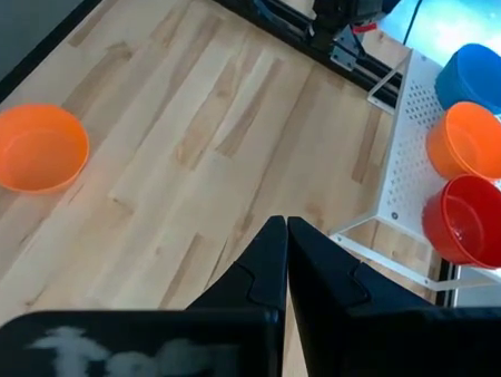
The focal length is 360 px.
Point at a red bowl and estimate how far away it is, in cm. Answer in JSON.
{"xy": [470, 221], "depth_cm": 49.5}
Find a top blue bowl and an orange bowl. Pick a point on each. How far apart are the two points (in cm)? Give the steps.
Top blue bowl: at (478, 80), depth ≈ 58.4 cm
Orange bowl: at (32, 148), depth ≈ 47.7 cm
Difference across the image ≈ 66.5 cm
Depth difference = 58.4 - 47.7 = 10.7 cm
Distance = √(difference across the image² + depth difference²) = √(66.5² + 10.7²) = 67.4 cm
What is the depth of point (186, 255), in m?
0.496
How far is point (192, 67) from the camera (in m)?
0.612
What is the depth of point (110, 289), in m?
0.451
